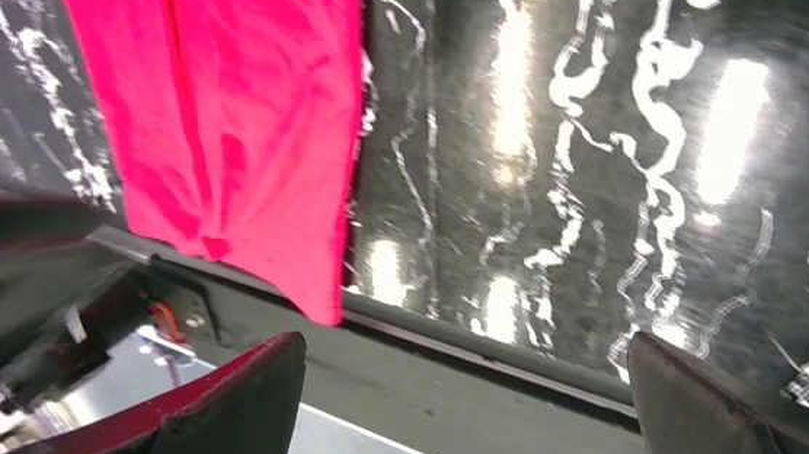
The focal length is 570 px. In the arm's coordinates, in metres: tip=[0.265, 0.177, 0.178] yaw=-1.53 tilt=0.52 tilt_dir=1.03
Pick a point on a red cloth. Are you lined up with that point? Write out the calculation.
Red cloth: pixel (218, 21)
Spot straight below the gripper: (619, 130)
Error right in the image ≈ -0.243 m
Error up in the image ≈ 0.035 m
Image right, in the arm's axes = (cos(yaw), sin(yaw)) = (cos(-1.53), sin(-1.53)) = (0.041, -0.999)
Image up, in the arm's axes = (-sin(yaw), cos(yaw)) = (0.999, 0.041)
Move = error right × image right + error up × image up = -0.243 × (0.041, -0.999) + 0.035 × (0.999, 0.041) = (0.025, 0.244) m
Target = tip + move = (0.265, 0.177) + (0.025, 0.244) = (0.290, 0.421) m
Length of the move = √(0.025² + 0.244²) = 0.245 m
Lined up (within 0.02 m)? 0.245 ≥ 0.02, so no
